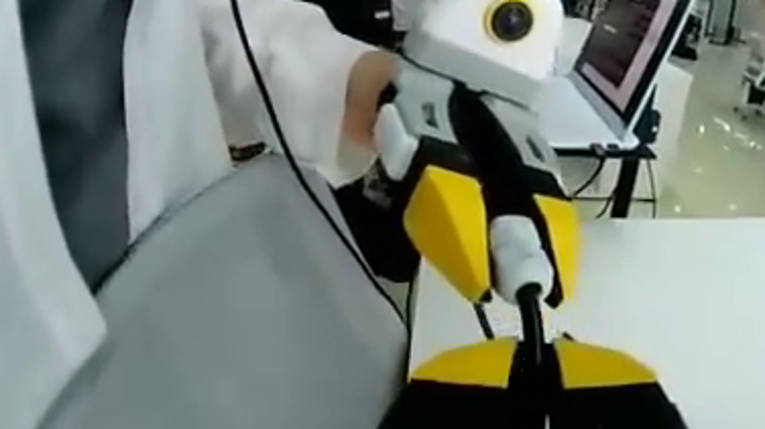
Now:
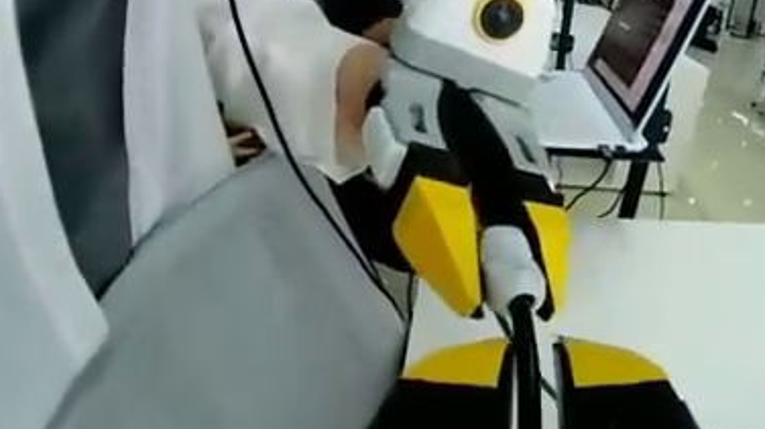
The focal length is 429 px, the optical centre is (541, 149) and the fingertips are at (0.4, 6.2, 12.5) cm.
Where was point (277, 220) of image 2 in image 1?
[278, 219]
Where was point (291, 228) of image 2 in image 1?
[292, 228]
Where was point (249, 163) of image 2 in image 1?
[247, 162]
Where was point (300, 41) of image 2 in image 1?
[305, 45]
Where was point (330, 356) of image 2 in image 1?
[332, 360]
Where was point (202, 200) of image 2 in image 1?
[200, 197]
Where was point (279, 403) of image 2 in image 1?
[283, 407]
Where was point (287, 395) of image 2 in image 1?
[291, 399]
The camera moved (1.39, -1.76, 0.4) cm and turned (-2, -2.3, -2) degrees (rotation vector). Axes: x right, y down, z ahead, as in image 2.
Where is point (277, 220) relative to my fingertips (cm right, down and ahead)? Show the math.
Match in image 1: (278, 219)
Lens distortion: too large to triangulate
Estimated depth ≈ 28.0 cm
Right of the camera ≈ -20.1 cm
Down from the camera ≈ 5.4 cm
From the fingertips = (right, down, depth) − fingertips = (-20.1, 5.4, 28.0) − (0.4, 6.2, 12.5) = (-20.5, -0.8, 15.5) cm
Between the fingers? no
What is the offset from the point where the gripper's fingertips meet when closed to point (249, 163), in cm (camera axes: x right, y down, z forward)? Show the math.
Match in image 1: (247, 162)
Lens distortion: too large to triangulate
Estimated depth ≈ 26.5 cm
Right of the camera ≈ -21.7 cm
Down from the camera ≈ 1.0 cm
From the fingertips = (right, down, depth) − fingertips = (-21.7, 1.0, 26.5) − (0.4, 6.2, 12.5) = (-22.1, -5.2, 14.0) cm
Between the fingers? no
